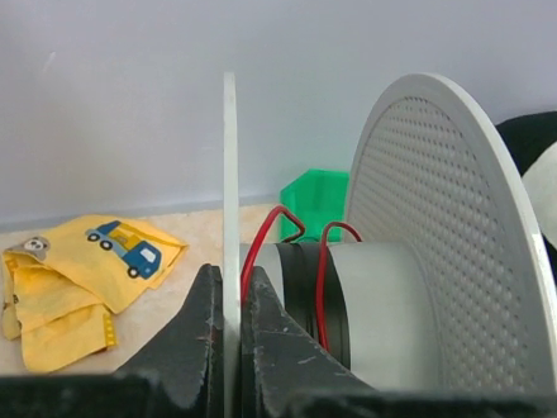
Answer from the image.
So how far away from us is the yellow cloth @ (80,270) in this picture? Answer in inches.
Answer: 27.8 inches
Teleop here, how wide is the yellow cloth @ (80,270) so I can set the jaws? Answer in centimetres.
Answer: 25.9 centimetres
